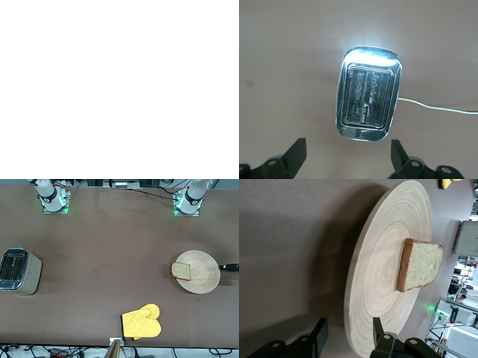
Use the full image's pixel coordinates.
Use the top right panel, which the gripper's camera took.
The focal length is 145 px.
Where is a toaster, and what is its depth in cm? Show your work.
Location: (367, 98)
Opposite edges: (360, 140), (374, 47)
Apparent size = √((374 − 360)² + (140 − 47)²) = 94 px
True size ≈ 24.8 cm
Depth = focal length × true size ÷ apparent size = 145 × 24.8 ÷ 94 = 38.3 cm
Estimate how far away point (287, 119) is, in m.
0.580
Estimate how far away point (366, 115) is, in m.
0.381
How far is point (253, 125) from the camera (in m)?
0.587
